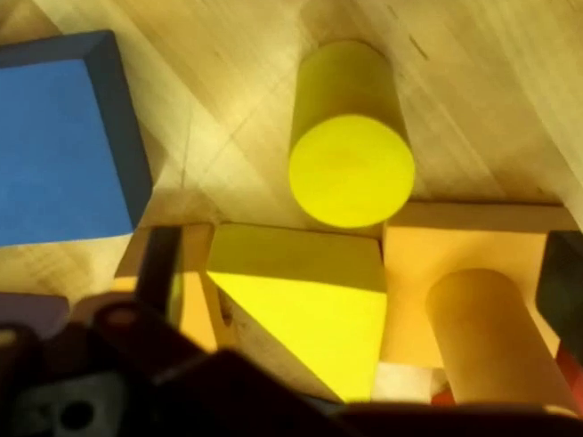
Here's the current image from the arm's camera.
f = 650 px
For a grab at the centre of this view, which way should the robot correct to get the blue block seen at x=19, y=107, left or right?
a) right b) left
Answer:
b
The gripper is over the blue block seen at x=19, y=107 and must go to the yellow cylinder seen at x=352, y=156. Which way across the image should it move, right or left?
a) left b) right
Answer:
b
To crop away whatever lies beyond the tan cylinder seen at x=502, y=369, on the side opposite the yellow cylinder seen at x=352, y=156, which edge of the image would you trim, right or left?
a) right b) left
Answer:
a
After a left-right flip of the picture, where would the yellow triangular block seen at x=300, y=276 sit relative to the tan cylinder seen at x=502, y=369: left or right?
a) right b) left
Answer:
a
